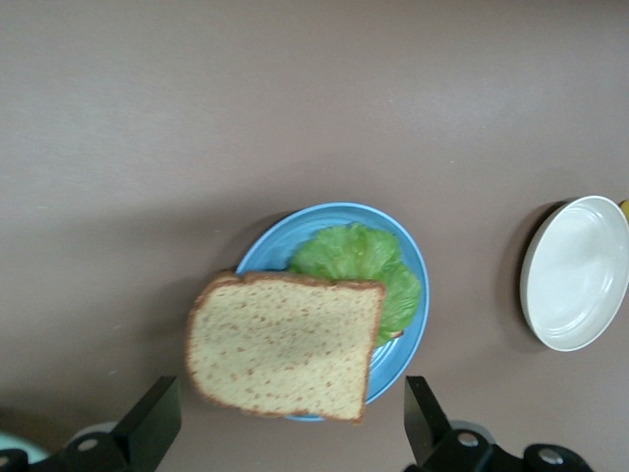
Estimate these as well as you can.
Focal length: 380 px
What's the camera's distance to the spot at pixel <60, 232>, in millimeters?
About 268mm

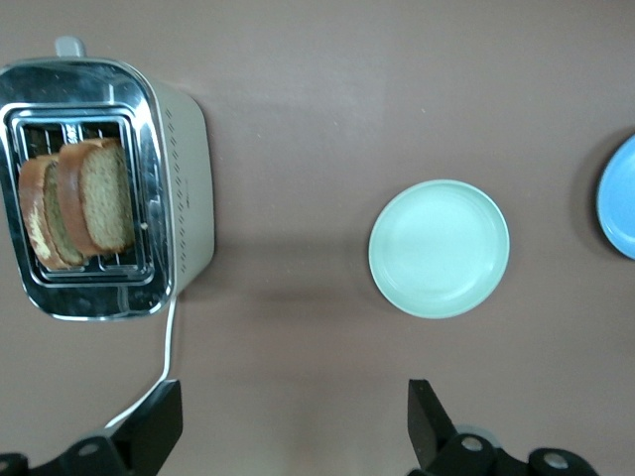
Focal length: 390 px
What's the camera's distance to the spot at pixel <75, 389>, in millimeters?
About 598mm

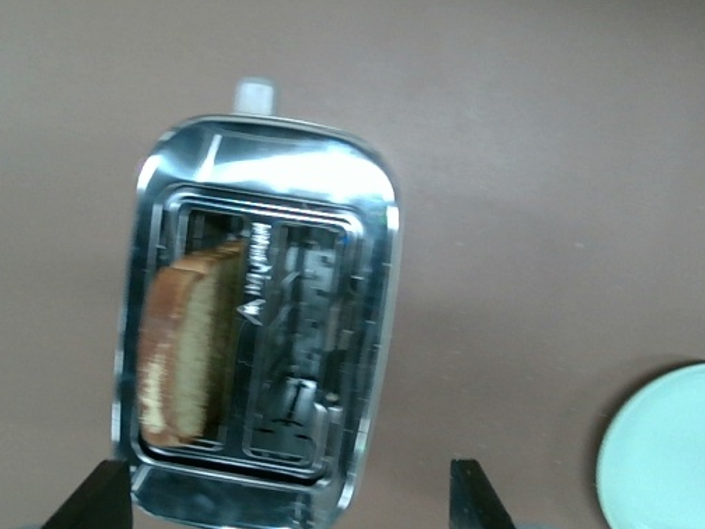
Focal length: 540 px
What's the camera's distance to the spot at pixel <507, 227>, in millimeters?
About 484mm

